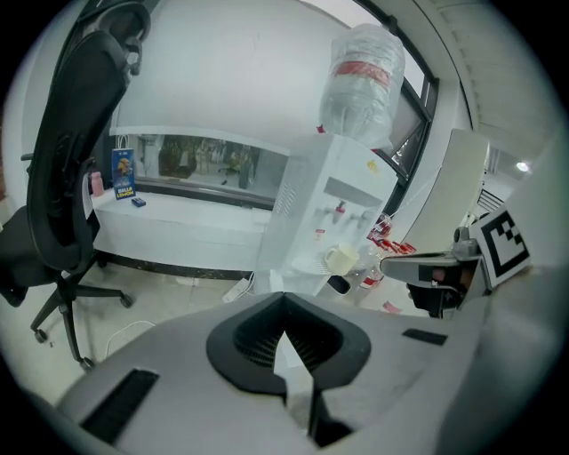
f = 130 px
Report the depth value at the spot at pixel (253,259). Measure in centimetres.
Approximately 75.4 cm.

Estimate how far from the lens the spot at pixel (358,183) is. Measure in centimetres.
I'd estimate 32.0 cm.

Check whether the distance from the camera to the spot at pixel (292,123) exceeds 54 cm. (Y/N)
Y

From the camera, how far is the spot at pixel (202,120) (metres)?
I'd estimate 0.584 m.

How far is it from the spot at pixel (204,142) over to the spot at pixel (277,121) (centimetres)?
Looks like 47.0 cm.

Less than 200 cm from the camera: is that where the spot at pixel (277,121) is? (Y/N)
Y

